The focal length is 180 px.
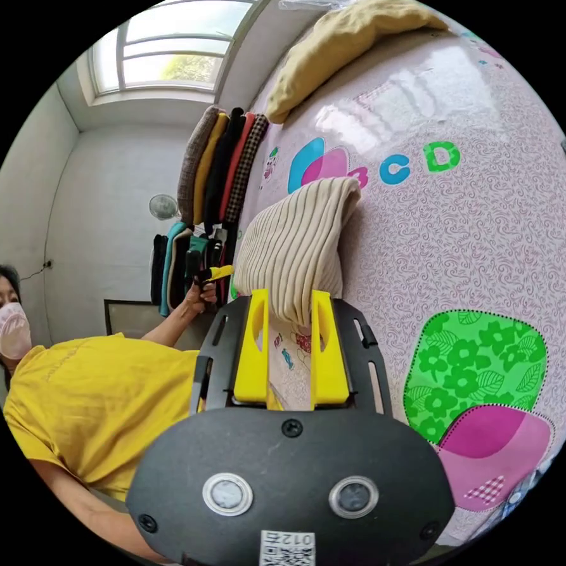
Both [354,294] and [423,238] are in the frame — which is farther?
[354,294]

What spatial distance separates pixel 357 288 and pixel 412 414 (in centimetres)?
18.3

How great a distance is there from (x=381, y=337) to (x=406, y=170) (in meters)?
0.223

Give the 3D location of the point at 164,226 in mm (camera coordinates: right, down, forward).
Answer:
(-1676, -807, 2127)

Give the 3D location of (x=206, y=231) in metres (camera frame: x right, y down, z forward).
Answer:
(-0.452, -0.308, 0.969)

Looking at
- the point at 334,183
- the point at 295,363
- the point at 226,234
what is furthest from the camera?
the point at 226,234

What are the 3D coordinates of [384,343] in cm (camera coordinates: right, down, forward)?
(12.7, 7.5, 19.3)

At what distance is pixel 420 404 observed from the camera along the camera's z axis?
0.131m

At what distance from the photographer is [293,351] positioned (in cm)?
36.4

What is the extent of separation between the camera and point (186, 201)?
2.824 feet

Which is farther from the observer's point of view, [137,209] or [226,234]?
[137,209]

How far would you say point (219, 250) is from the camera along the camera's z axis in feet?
3.296

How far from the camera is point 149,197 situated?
6.251ft

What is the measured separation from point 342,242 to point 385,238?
7.8cm

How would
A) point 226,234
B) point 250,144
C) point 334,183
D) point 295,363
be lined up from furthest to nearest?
1. point 226,234
2. point 250,144
3. point 295,363
4. point 334,183

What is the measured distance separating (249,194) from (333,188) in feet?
2.290

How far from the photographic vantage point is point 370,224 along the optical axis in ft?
0.746

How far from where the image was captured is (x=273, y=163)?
0.595 metres

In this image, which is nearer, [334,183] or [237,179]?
[334,183]

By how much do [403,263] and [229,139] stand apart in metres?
0.984

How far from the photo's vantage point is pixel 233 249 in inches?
38.49

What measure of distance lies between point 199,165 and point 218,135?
7.20 inches

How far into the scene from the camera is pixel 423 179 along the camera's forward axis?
0.499 feet
